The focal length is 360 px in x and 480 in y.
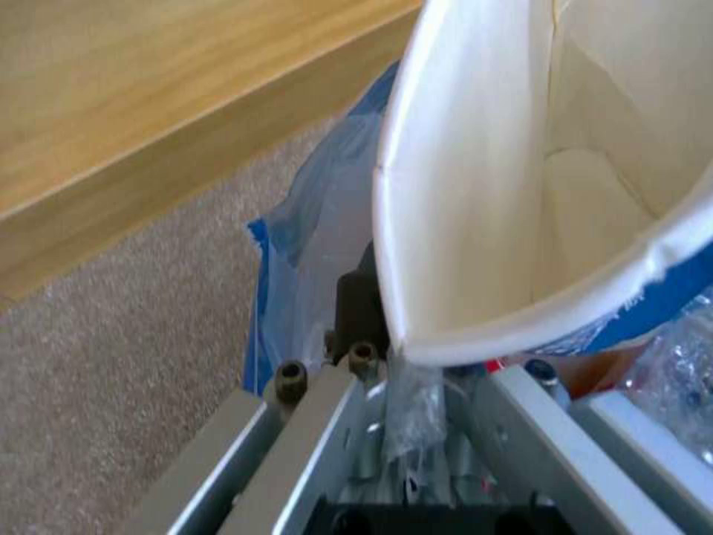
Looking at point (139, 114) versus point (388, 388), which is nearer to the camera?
point (388, 388)

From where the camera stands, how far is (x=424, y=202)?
0.386ft

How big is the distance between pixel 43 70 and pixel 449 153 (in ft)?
0.904

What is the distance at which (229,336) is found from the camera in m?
0.312

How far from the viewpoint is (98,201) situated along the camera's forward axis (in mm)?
256

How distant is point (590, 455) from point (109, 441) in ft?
1.038

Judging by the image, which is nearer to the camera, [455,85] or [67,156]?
[455,85]

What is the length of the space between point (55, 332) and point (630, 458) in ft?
1.176

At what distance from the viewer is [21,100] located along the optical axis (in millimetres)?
232

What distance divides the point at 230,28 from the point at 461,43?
0.231m

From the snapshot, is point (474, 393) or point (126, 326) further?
point (126, 326)

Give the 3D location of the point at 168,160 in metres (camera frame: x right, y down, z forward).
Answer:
(-0.140, -0.061, 0.271)

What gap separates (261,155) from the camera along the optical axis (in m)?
0.347

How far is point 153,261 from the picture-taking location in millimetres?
310

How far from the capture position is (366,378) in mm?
99

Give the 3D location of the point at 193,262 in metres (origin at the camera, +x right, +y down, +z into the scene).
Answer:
(-0.142, -0.004, 0.318)

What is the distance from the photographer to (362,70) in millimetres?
355

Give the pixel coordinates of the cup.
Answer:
(475, 186)
